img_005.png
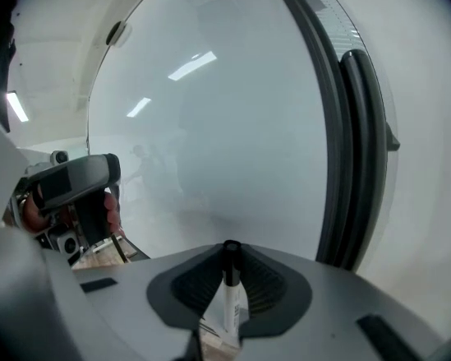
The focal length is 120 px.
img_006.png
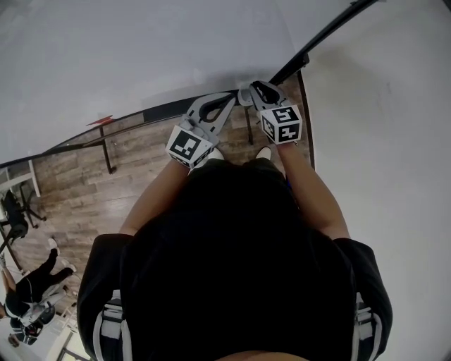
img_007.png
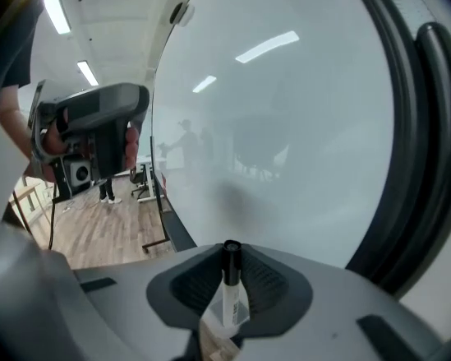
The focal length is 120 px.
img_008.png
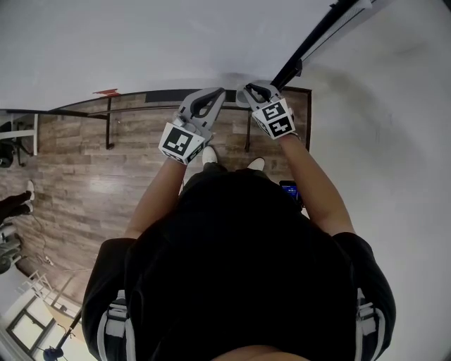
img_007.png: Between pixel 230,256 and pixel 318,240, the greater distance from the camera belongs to pixel 230,256.
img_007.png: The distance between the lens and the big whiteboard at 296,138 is 8.3 cm.
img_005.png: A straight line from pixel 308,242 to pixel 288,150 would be 8.8 cm long.
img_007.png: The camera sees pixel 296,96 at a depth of 7.5 cm.
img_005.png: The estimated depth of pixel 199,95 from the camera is 11.9 cm.
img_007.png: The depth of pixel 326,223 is 7.0 cm.
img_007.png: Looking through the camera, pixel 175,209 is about 44.3 cm away.
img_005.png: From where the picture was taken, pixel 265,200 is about 11.1 cm away.
